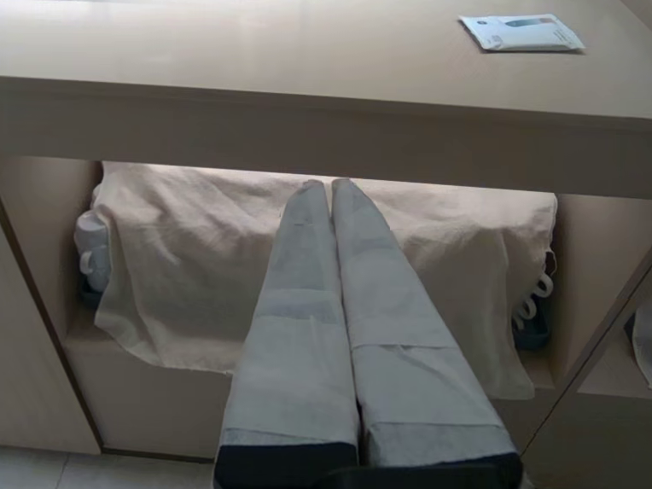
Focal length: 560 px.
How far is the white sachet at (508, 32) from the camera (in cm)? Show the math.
Physical size ≈ 12.4 cm
Edge pixels: (471, 32), (573, 32)
Apparent size = 573 - 471 = 102 px
Depth = focal length * physical size / apparent size = 560 * 12.4 / 102 = 68.1 cm
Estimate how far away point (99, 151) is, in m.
0.64
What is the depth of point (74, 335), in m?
0.95
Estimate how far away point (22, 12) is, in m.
0.71
